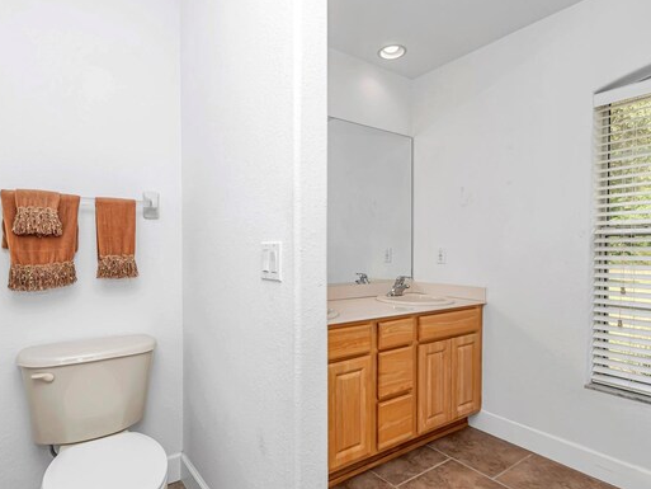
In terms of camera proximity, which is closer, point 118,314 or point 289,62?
point 289,62

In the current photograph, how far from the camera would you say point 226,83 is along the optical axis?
137cm

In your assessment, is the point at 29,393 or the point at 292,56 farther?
the point at 29,393

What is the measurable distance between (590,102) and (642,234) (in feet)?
2.37

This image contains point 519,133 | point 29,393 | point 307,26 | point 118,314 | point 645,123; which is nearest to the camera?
point 307,26

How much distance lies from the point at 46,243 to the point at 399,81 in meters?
2.49

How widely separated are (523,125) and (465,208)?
59cm

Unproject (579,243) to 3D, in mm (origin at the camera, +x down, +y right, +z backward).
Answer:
(-4, 1343, -2031)

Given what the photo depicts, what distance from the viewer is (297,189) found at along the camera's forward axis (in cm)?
101

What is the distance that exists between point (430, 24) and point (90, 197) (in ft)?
6.76

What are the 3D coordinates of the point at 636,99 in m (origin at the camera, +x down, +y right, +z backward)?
(-0.71, 1.53, -1.92)

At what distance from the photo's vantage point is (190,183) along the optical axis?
1.70 meters

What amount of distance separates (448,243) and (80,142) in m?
2.25

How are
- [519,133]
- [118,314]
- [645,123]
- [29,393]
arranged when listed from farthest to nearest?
[519,133], [645,123], [118,314], [29,393]

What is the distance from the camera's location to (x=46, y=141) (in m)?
1.49

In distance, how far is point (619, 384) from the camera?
1.92m

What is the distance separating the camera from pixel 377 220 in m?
2.67

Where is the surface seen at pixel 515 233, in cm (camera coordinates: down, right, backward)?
(-7, 114, -229)

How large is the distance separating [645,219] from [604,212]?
16cm

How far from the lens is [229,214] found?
4.43ft

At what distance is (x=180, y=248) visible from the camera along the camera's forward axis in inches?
71.1

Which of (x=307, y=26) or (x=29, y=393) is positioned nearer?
(x=307, y=26)

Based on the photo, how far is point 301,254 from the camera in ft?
3.32
